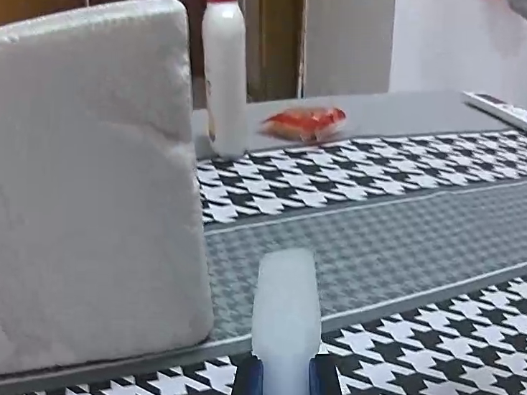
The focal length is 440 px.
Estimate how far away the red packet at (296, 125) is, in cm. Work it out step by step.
Physical span ≈ 8.6 cm
Endpoints: (261, 127), (341, 124)
Span in pixels = √((341 - 261)² + (127 - 124)²) = 80 px
Distance = focal length · physical span / span in pixels = 440 · 8.6 / 80 = 47.3 cm
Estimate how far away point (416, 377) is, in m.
0.207
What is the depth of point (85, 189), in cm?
15.4
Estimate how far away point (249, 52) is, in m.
2.988
